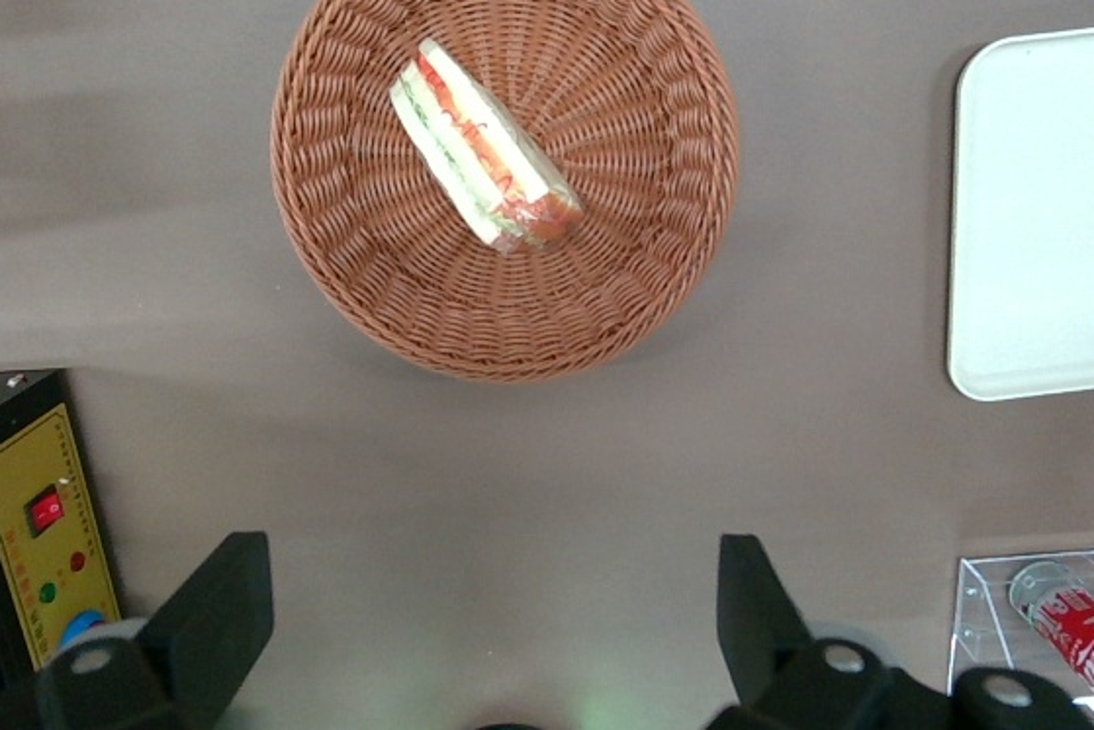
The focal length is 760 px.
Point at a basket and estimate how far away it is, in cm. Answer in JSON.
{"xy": [359, 294], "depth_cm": 50.9}
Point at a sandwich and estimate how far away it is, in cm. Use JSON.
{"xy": [484, 147], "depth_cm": 42.9}
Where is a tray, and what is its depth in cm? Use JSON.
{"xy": [1071, 214], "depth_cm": 54.6}
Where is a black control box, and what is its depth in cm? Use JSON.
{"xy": [34, 515], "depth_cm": 51.8}
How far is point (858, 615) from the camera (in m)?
0.643
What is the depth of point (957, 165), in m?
0.532
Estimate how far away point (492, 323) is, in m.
0.541
